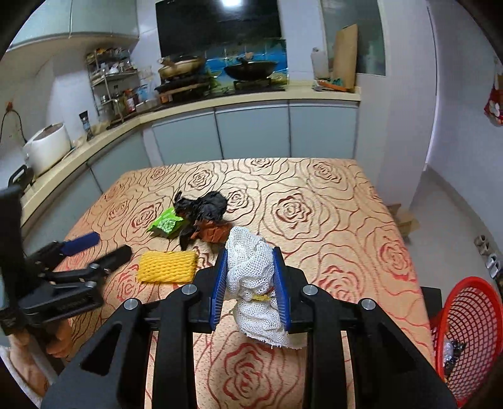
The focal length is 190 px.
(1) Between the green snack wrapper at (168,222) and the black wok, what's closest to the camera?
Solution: Measured from the camera, the closer of the green snack wrapper at (168,222) and the black wok is the green snack wrapper.
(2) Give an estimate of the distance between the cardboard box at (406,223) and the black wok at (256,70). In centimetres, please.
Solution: As the crow flies, the cardboard box at (406,223) to the black wok at (256,70) is 113.4 cm.
